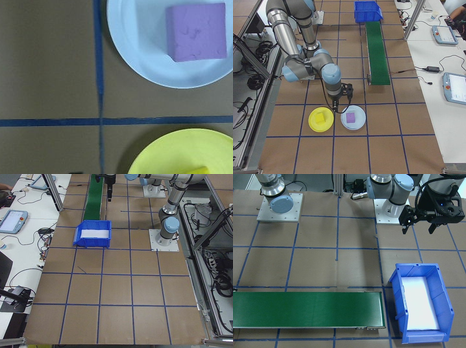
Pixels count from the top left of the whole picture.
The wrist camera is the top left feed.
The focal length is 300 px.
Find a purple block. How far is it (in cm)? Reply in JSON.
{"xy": [198, 31], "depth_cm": 32.8}
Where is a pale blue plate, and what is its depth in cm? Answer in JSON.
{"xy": [134, 12], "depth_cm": 38.4}
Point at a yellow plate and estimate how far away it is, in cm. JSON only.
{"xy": [154, 173], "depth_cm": 42.3}
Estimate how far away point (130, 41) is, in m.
0.389
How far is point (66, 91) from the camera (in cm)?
40.2
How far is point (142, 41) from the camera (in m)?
0.391
